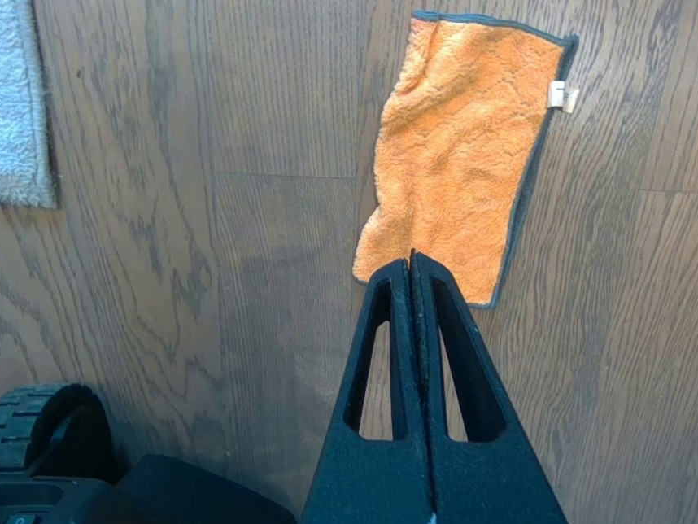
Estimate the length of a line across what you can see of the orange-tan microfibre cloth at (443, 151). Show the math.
True span ≈ 13.9 cm
Edges: (379, 133), (534, 178)
Apparent span = √((534 - 379)² + (178 - 133)²) = 161 px
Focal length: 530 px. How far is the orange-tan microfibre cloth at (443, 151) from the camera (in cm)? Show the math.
Depth = focal length × true span / apparent span = 530 × 13.9 / 161 = 45.8 cm
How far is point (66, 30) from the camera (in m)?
0.43
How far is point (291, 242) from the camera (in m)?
0.49
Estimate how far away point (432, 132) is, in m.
0.44
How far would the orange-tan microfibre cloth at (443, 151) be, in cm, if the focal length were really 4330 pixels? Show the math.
Depth = focal length × true span / apparent span = 4330 × 13.9 / 161 = 373.8 cm
